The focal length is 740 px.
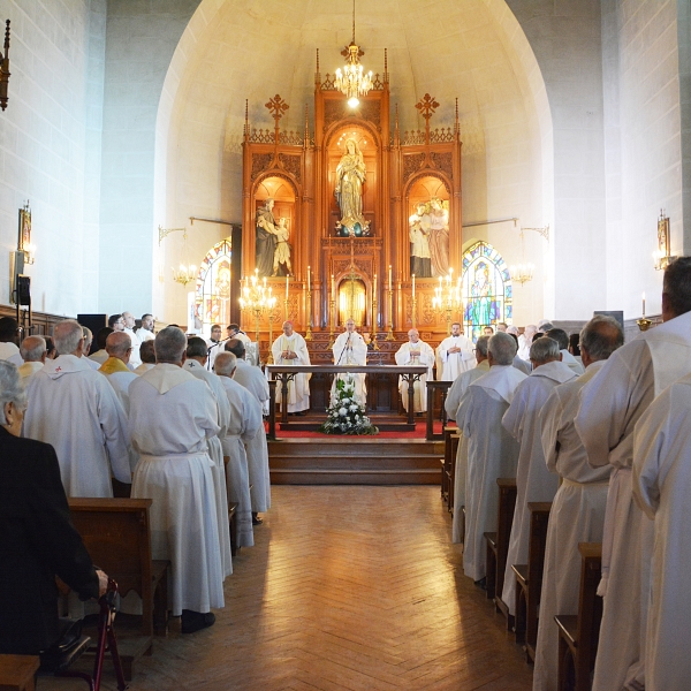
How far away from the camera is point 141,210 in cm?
1388

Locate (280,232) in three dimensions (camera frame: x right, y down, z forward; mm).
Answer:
(-1423, -2481, 16094)

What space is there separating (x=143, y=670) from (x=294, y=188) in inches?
517

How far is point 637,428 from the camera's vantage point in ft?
7.69

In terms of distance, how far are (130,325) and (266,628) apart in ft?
19.7

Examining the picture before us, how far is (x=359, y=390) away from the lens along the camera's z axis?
44.1 ft

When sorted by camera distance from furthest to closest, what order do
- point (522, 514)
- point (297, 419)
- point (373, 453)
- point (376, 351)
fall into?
point (376, 351)
point (297, 419)
point (373, 453)
point (522, 514)

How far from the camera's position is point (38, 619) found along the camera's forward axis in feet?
8.04

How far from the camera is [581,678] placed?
3092mm

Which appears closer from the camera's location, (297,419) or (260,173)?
(297,419)

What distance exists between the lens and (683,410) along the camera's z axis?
85.2 inches

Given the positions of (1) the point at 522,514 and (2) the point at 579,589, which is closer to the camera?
(2) the point at 579,589

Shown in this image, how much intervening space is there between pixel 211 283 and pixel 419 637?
518 inches

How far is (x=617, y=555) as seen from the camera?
2695 millimetres

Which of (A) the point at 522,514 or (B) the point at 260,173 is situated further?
(B) the point at 260,173

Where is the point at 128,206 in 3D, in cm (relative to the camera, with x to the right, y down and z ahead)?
(-409, -261, 1387)

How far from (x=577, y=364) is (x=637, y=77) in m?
8.85

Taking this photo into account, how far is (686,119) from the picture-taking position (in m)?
11.1

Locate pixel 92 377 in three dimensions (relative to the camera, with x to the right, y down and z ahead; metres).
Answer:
(-1.56, 0.19, 4.53)

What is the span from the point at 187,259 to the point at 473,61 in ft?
25.1

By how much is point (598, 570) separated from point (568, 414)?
77 cm

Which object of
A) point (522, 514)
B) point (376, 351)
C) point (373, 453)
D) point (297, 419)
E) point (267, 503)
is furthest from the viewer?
point (376, 351)

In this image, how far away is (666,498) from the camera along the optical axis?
2219mm
